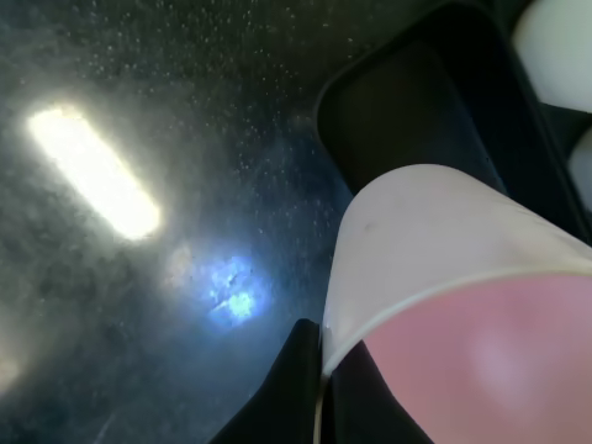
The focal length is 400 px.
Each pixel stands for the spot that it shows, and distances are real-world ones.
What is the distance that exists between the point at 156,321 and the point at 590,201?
245 mm

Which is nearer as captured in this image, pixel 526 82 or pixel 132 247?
pixel 526 82

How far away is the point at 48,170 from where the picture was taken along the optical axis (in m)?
0.192

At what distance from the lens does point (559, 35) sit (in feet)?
0.534

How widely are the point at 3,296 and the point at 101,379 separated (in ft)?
0.219

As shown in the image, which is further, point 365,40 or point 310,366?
point 365,40

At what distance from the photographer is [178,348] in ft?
0.736

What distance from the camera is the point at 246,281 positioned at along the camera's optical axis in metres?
0.220

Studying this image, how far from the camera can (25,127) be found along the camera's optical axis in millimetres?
186

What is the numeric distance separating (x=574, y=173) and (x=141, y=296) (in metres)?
0.246

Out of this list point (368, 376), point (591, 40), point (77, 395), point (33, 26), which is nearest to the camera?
point (368, 376)

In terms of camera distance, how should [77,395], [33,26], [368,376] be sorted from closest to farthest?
[368,376] → [33,26] → [77,395]

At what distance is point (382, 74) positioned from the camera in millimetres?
201

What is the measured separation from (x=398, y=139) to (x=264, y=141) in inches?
2.78

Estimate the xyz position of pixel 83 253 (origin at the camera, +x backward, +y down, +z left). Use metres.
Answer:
(-0.204, 0.016, 0.108)

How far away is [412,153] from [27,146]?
0.623ft

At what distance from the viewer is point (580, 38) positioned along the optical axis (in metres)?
0.153

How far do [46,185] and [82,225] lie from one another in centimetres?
2.4

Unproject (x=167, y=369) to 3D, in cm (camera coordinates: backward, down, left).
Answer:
(-22.7, 8.4, 7.3)

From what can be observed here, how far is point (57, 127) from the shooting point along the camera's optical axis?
0.188 metres

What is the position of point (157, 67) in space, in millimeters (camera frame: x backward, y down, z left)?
(-188, -73, 65)

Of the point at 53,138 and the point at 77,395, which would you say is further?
the point at 77,395

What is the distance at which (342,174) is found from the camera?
212 mm
